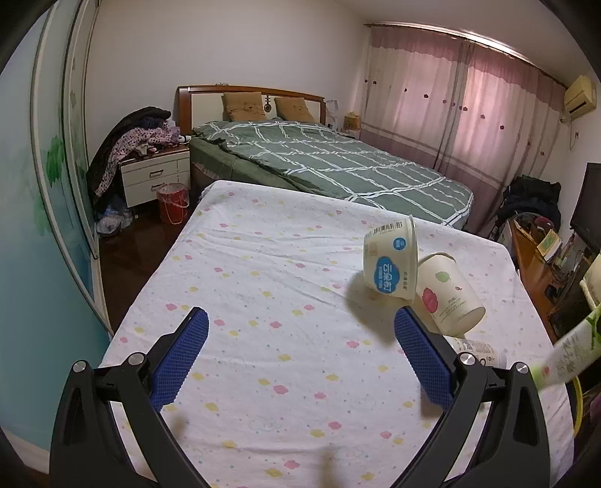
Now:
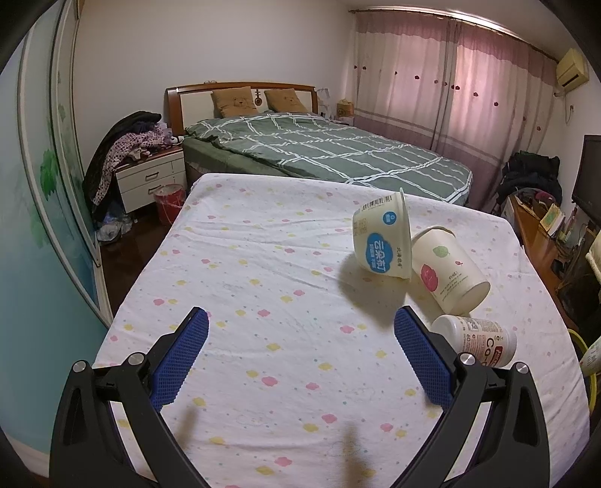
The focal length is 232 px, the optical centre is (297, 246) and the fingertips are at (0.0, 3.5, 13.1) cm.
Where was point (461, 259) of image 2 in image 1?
[460, 284]
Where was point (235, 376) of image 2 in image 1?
[247, 383]
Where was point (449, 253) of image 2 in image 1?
[449, 278]
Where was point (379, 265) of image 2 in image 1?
[385, 286]
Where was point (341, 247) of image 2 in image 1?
[348, 265]
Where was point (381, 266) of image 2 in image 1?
[387, 287]
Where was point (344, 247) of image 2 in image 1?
[351, 265]
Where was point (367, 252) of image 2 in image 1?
[375, 273]
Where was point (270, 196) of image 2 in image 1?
[281, 209]
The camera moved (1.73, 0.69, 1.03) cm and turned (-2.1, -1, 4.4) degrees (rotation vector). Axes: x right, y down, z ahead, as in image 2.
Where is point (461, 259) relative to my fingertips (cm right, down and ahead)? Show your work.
Match in image 1: (460, 284)
Lens distortion: too large to triangulate
Depth by eye ≈ 17.8 cm
Right of the camera ≈ 15.4 cm
Down from the camera ≈ 1.2 cm
Offset = (right, down, depth) − fingertips = (15.4, 1.2, 17.8) − (0.0, 3.5, 13.1) = (15.4, -2.3, 4.7) cm
Is that point where the fingertips would close? no
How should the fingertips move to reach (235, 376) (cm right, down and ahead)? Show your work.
Match in image 1: (247, 383)
Lens distortion: too large to triangulate
Depth by eye ≈ 14.0 cm
Right of the camera ≈ -4.3 cm
Down from the camera ≈ 9.1 cm
Offset = (right, down, depth) − fingertips = (-4.3, 9.1, 14.0) − (0.0, 3.5, 13.1) = (-4.3, 5.6, 0.9) cm
Is that point where the fingertips would close? no
